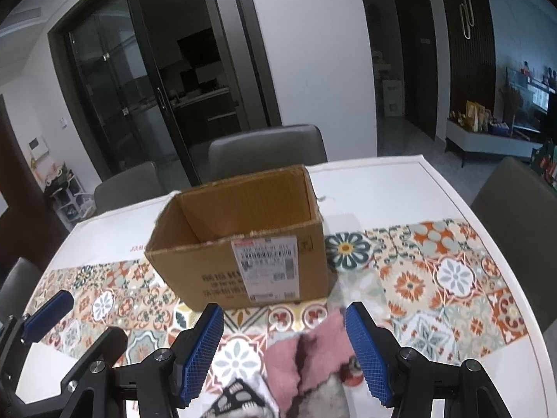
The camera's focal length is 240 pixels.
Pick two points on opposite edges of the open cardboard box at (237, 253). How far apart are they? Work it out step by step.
Real size ≈ 20.3 cm
Edges: (223, 180), (247, 306)
Size in pixels = √((247 − 223)² + (306 − 180)²) = 128 px
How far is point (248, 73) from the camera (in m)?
1.199
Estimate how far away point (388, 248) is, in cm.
39.7
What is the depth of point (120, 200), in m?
0.767
